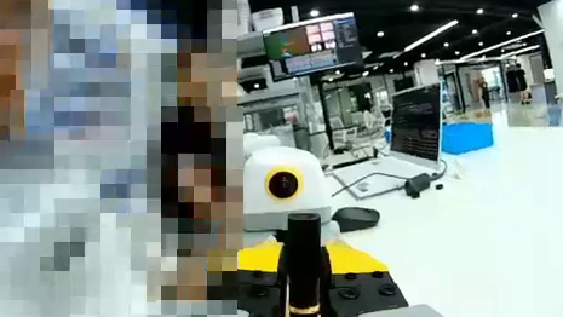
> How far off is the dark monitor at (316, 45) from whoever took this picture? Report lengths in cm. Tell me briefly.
The dark monitor at (316, 45) lies at roughly 157.0 centimetres from the camera.
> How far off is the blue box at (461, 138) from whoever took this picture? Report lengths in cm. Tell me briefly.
The blue box at (461, 138) lies at roughly 84.9 centimetres from the camera.
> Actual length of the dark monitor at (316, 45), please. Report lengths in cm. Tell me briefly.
The longest measurement of the dark monitor at (316, 45) is around 59.3 centimetres.
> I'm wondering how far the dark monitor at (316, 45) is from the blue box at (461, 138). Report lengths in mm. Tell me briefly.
From the blue box at (461, 138) to the dark monitor at (316, 45) it is 1057 millimetres.
